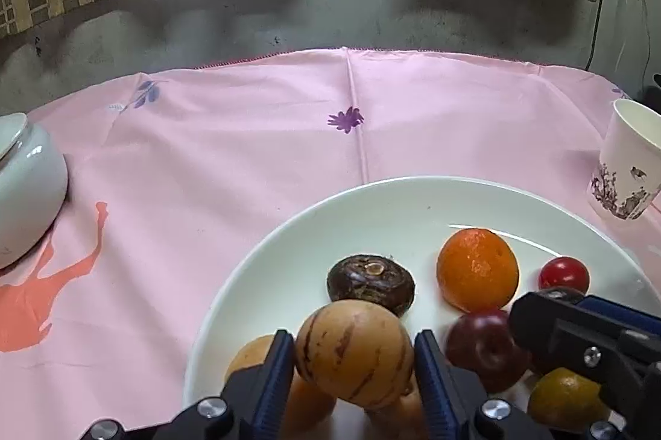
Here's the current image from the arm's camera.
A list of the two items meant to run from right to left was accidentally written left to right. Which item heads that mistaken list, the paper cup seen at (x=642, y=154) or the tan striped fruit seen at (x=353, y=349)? the tan striped fruit
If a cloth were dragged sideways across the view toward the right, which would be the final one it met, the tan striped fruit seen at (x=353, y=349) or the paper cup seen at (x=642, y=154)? the paper cup
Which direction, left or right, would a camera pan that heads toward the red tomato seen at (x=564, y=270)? right
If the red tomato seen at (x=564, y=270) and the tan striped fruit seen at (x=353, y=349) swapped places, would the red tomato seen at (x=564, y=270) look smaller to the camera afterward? no
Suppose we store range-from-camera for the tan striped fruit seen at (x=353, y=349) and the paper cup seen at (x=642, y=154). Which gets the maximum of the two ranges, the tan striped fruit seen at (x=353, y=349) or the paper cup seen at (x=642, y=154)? the paper cup
